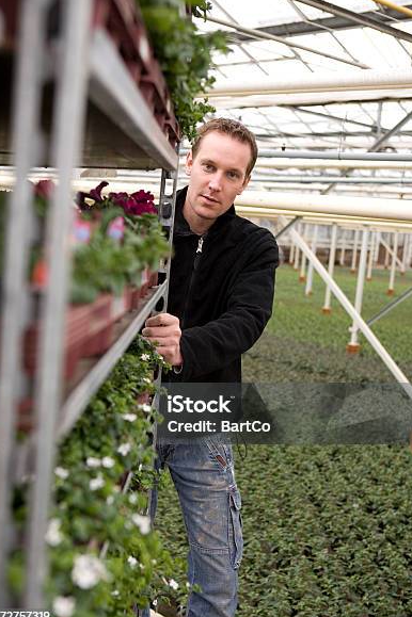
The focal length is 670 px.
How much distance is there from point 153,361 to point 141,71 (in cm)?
99

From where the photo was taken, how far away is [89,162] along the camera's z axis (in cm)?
190

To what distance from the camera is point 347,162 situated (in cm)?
555

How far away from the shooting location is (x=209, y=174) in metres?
2.06

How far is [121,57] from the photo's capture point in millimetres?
1002

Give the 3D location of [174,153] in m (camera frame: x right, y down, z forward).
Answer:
(-0.08, -0.41, 1.76)

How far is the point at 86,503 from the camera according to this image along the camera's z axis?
103cm

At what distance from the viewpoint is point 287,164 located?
567cm

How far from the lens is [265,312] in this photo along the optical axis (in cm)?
206

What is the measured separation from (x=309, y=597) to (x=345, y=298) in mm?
3180

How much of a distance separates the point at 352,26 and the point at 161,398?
6.67 meters

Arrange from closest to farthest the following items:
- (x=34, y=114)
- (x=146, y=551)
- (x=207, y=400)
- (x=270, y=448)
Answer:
(x=34, y=114) < (x=146, y=551) < (x=207, y=400) < (x=270, y=448)

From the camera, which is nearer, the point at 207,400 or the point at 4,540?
the point at 4,540

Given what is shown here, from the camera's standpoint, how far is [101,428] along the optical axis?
129cm

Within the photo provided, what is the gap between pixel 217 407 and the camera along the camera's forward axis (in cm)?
220

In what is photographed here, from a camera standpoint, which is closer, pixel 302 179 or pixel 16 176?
pixel 16 176

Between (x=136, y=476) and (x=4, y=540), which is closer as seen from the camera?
(x=4, y=540)

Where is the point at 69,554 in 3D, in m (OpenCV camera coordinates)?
(-0.18, 0.32, 0.89)

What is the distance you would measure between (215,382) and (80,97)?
1.58 metres

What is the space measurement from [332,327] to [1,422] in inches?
353

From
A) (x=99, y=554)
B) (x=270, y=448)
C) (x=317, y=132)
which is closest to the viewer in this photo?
(x=99, y=554)

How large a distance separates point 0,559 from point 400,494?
11.8ft

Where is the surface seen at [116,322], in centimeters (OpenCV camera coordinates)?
(-17, 3, 128)
